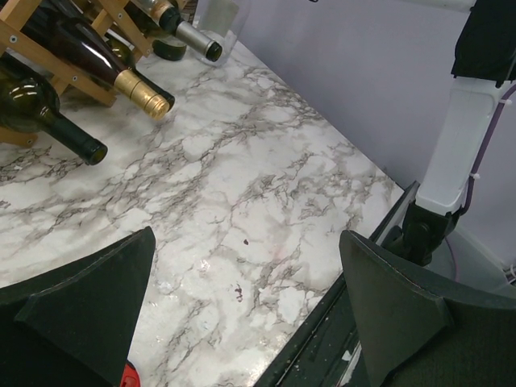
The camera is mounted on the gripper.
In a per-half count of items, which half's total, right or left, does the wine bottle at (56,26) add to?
Left
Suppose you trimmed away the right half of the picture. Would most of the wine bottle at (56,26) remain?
Yes
